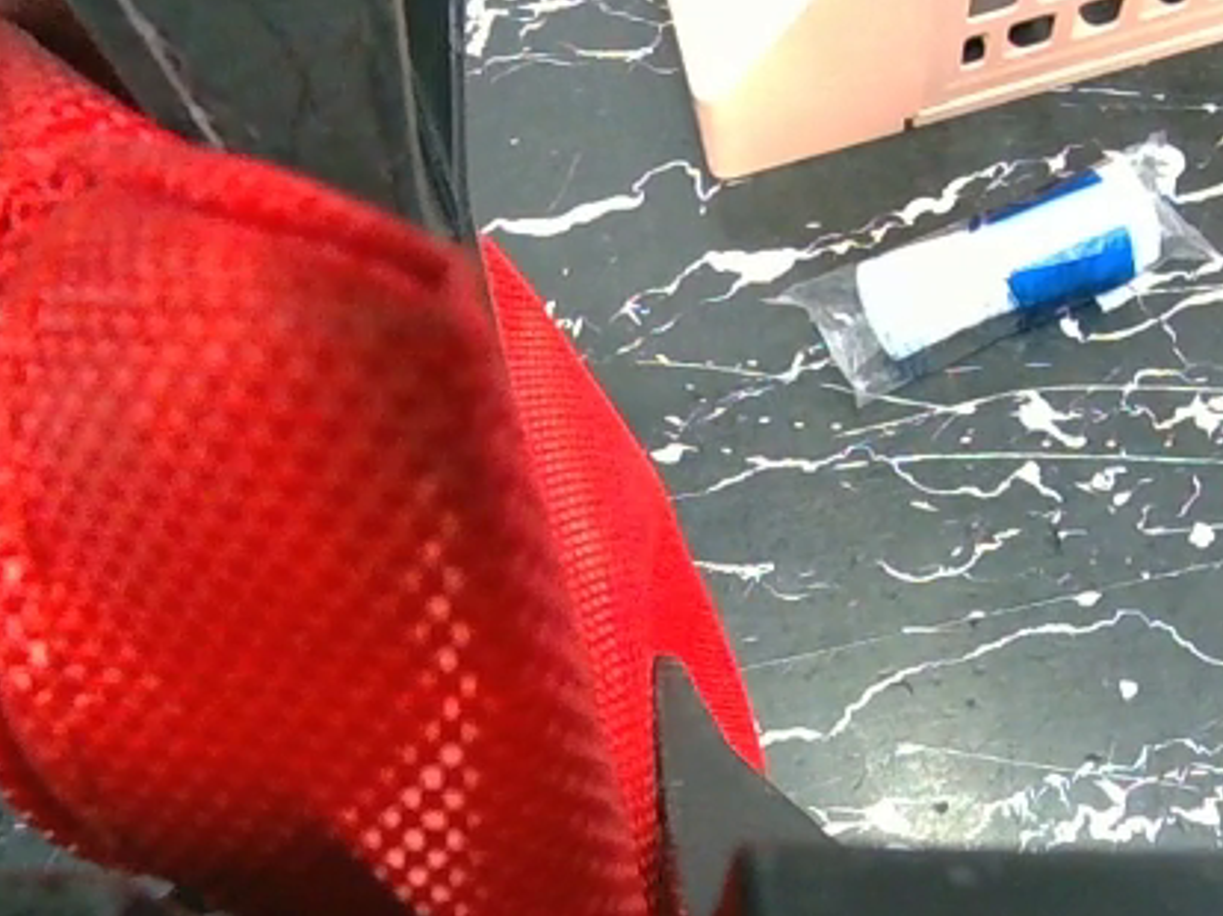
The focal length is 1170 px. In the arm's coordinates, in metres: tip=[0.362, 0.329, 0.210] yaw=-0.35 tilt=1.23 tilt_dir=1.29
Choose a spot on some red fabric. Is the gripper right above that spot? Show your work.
Red fabric: pixel (323, 574)
Where the gripper would land: (568, 673)
Error right in the picture ≈ 0.012 m (measured in the arm's xy plane; from this camera angle, the point appears left of the landing spot)
Error up in the picture ≈ -0.019 m (measured in the arm's xy plane; from this camera angle, the point appears above the landing spot)
Picture right, in the arm's axes = (cos(yaw), sin(yaw)) = (cos(-0.35), sin(-0.35)) = (0.939, -0.343)
Picture up, in the arm's axes = (-sin(yaw), cos(yaw)) = (0.343, 0.939)
Move = error right × picture right + error up × picture up = 0.012 × (0.939, -0.343) + (-0.019) × (0.343, 0.939) = (0.005, -0.022) m
Target = tip + move = (0.362, 0.329) + (0.005, -0.022) = (0.367, 0.307) m
Length of the move = √(0.005² + (-0.022)²) = 0.023 m
Lined up (within 0.02 m)? 0.023 ≥ 0.02, so no
